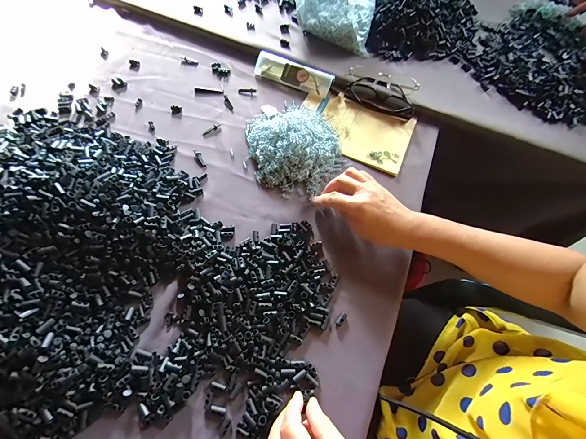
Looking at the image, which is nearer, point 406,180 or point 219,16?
point 406,180

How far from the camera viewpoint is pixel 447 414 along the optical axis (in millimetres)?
355

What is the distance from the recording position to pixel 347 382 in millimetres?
361

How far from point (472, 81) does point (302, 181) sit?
1.407 feet

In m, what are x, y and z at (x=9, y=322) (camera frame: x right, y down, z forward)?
(-0.317, 0.115, 0.319)

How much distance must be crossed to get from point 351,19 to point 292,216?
41.6 centimetres

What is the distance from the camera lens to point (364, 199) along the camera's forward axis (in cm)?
38.2

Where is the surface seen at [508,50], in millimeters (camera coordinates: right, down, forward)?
(459, -361, 608)

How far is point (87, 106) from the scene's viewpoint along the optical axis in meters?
0.52

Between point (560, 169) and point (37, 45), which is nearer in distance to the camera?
point (560, 169)

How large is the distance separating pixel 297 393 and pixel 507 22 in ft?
2.96

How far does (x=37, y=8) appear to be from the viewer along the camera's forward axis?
0.64m

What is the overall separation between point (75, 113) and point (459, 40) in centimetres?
78.6

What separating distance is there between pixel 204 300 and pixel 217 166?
0.732 feet

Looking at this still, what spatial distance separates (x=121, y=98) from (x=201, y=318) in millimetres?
440

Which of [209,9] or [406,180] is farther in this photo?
[209,9]

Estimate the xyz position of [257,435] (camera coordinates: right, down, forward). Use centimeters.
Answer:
(-4.1, 24.8, 32.8)

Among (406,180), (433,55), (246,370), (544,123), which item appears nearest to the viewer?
(246,370)

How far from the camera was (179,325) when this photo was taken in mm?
374

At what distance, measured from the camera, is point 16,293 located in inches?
12.99

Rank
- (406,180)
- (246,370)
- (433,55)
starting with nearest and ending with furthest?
1. (246,370)
2. (406,180)
3. (433,55)

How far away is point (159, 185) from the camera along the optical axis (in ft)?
1.44

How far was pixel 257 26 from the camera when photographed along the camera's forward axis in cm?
61.7
